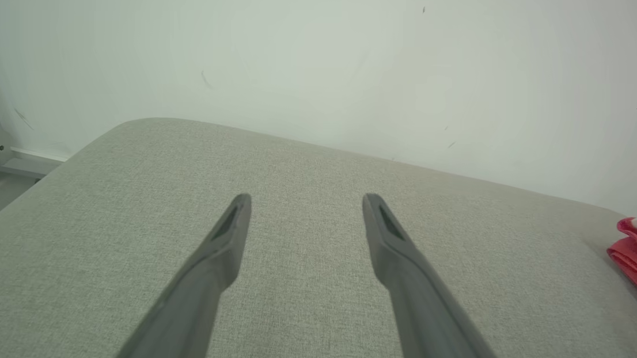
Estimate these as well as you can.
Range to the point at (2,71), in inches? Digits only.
21.2
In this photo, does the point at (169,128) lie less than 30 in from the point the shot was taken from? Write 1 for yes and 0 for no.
1
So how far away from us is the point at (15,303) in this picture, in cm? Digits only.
18.3
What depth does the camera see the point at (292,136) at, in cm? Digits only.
64.3
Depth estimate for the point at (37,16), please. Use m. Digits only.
0.485
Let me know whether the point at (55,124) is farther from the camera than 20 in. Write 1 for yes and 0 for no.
1
